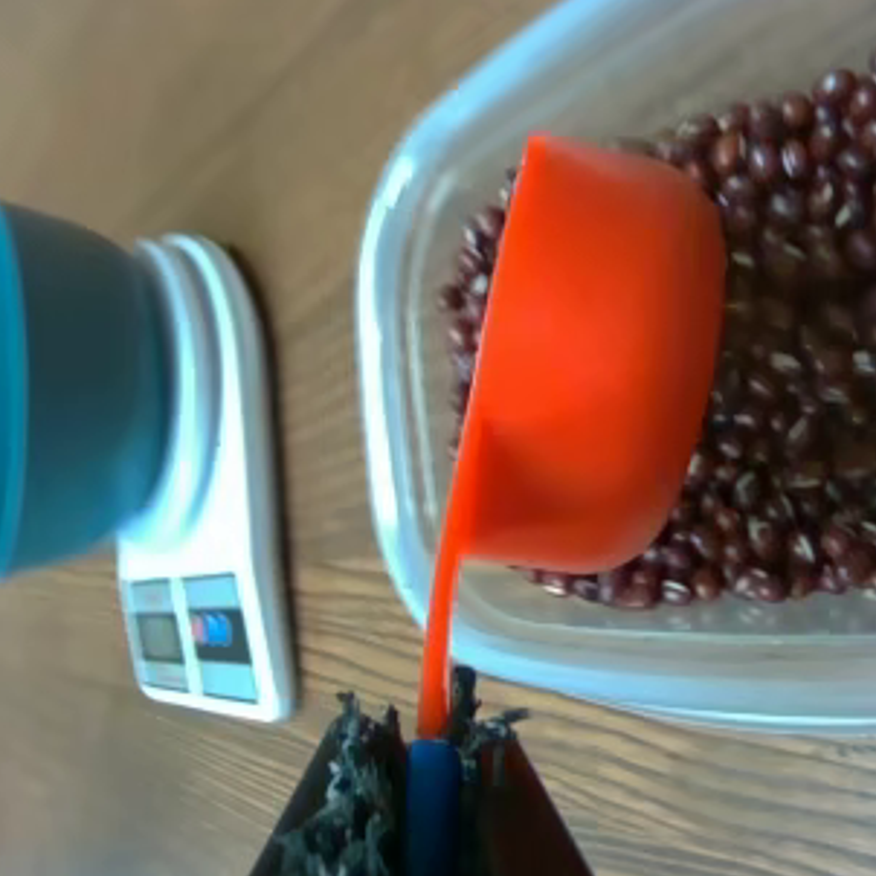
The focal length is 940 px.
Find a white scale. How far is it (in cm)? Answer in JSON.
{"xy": [198, 546], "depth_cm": 41.2}
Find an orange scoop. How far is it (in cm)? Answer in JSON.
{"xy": [604, 314], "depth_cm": 12.0}
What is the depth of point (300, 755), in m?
0.384
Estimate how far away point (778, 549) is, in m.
0.169
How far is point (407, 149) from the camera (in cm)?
19.5
